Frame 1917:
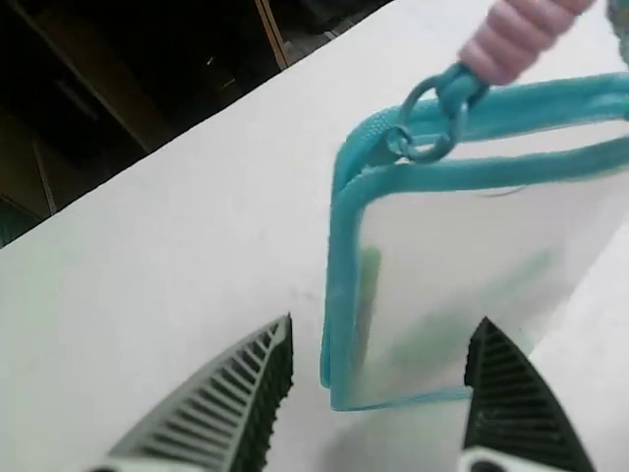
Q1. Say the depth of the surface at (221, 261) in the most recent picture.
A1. The range from the camera to the surface at (221, 261) in the most recent picture is 402 millimetres.

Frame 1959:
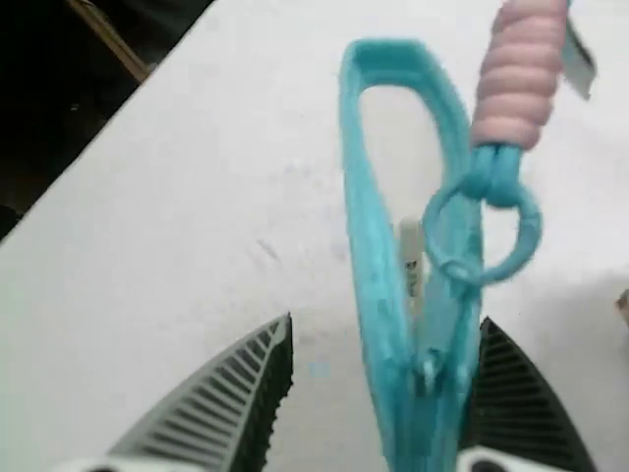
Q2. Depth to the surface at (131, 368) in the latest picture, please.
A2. Along the camera's viewing axis, the surface at (131, 368) in the latest picture is 378 millimetres out.

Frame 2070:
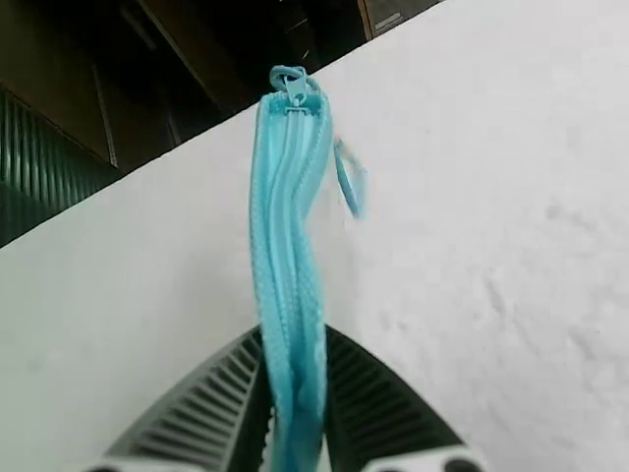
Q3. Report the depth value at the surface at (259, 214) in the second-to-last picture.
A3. The surface at (259, 214) in the second-to-last picture is at a depth of 379 millimetres.

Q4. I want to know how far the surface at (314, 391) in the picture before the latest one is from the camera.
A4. The depth of the surface at (314, 391) in the picture before the latest one is 315 millimetres.

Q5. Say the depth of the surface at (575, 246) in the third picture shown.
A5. Measured from the camera, the surface at (575, 246) in the third picture shown is 280 millimetres away.

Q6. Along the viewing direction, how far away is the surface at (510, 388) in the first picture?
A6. Seen from the camera, the surface at (510, 388) in the first picture lies at a depth of 97 millimetres.

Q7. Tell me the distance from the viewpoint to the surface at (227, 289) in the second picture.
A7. Judging by eye, the surface at (227, 289) in the second picture is 367 millimetres from the camera.

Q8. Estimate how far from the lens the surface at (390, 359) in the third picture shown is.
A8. The camera's distance to the surface at (390, 359) in the third picture shown comes out to 295 millimetres.

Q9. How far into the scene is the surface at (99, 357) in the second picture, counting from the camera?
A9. Judging by eye, the surface at (99, 357) in the second picture is 393 millimetres from the camera.

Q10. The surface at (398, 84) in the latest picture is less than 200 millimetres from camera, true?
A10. No.

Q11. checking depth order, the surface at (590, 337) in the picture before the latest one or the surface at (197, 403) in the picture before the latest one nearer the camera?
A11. In the comparison between the surface at (590, 337) in the picture before the latest one and the surface at (197, 403) in the picture before the latest one, the closer to the camera is the surface at (197, 403) in the picture before the latest one.

